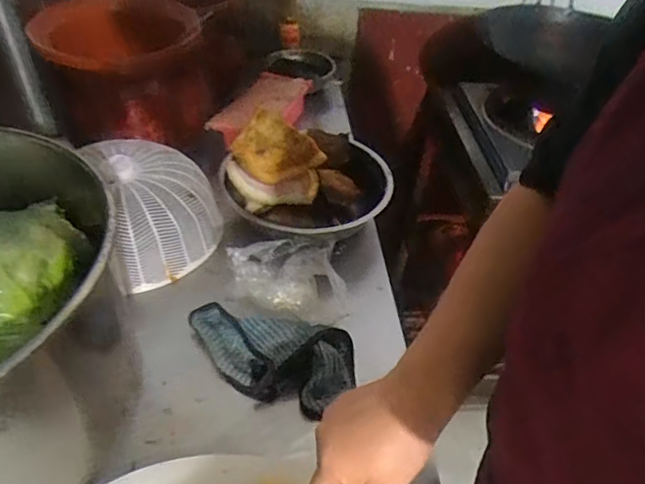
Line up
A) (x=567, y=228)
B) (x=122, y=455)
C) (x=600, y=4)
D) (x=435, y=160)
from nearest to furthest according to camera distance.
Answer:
(x=567, y=228) → (x=122, y=455) → (x=600, y=4) → (x=435, y=160)

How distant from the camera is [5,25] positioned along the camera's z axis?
0.887m

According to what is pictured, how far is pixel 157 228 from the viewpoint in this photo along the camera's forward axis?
26.36 inches

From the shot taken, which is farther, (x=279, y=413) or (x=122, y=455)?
(x=279, y=413)

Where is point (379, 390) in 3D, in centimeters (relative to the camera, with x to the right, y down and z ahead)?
(4.4, 11.4, 40.9)

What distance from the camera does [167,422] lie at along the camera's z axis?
1.819 ft

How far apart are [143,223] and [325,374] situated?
297 mm

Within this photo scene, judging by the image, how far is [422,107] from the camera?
132.3cm

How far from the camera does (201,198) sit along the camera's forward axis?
720mm

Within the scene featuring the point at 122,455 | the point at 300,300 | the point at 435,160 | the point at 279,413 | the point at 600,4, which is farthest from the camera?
the point at 435,160

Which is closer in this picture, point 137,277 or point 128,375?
point 128,375

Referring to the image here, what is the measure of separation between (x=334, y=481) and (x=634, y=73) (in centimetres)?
32.7

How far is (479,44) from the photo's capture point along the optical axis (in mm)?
1154

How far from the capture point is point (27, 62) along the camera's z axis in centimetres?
91.1

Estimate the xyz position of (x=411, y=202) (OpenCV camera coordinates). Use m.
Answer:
(0.247, -0.109, 1.471)

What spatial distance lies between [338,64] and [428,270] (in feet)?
1.992

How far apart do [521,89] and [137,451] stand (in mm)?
1001

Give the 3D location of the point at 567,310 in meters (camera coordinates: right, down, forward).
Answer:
(0.100, 0.028, 0.216)

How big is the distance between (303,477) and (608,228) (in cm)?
39.5

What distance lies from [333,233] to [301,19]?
0.652 metres

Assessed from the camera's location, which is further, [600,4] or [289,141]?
[600,4]

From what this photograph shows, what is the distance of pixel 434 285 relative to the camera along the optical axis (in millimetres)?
1465

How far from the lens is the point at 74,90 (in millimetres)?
802
